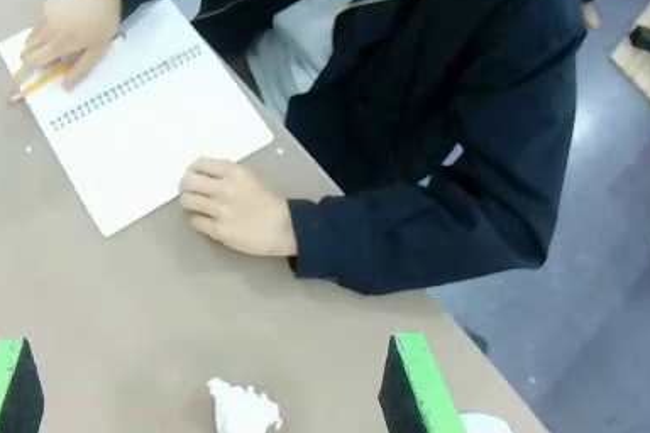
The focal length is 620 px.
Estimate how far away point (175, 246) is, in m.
0.615
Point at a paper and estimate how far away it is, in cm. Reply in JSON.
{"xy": [247, 411], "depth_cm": 56.7}
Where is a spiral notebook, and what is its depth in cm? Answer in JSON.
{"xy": [159, 105], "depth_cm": 66.4}
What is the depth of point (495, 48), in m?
0.546
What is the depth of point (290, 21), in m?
0.811
